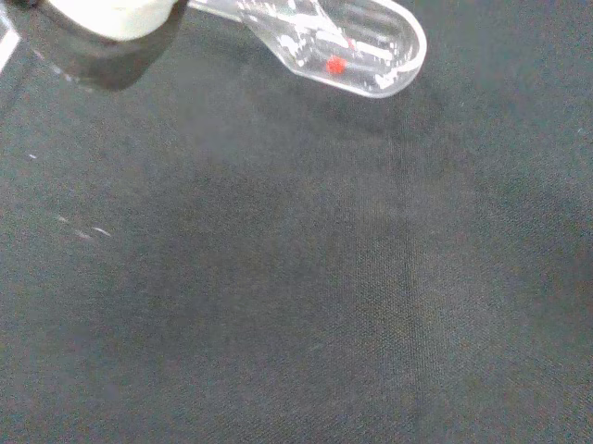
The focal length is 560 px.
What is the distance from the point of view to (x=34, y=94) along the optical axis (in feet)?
0.76

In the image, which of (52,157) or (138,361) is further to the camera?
(52,157)

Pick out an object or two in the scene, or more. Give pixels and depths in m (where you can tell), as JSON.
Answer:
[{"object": "tabletop", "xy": [296, 278], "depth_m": 0.186}, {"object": "weighing funnel", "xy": [358, 46]}]

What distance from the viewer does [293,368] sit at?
17.2cm

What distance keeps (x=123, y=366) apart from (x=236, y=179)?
2.96 inches

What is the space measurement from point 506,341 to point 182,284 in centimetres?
10.5

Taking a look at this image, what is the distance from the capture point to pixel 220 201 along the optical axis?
0.20 m

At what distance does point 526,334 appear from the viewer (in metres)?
0.18

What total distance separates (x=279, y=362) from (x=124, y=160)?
0.10m

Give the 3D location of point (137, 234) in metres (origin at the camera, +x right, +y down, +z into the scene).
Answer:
(-0.056, 0.004, 0.196)

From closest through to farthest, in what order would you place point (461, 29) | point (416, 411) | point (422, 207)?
1. point (416, 411)
2. point (422, 207)
3. point (461, 29)

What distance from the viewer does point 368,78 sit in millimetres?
228

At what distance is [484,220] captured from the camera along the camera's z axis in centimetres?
19.9

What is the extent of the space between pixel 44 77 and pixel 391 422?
0.19 meters

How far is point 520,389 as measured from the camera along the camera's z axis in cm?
17.0

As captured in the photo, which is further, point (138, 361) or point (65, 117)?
point (65, 117)

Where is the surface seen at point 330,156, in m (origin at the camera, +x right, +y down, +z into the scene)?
(0.012, -0.025, 0.213)

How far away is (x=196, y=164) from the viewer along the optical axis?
212mm
